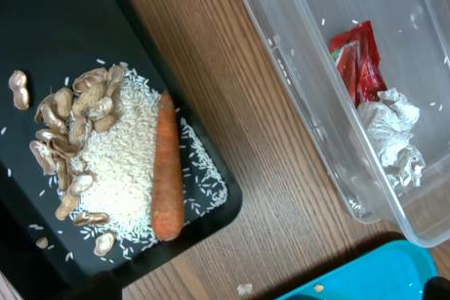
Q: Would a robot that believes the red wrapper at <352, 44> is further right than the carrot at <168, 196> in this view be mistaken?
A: no
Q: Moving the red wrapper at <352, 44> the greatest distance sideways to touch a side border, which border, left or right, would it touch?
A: left
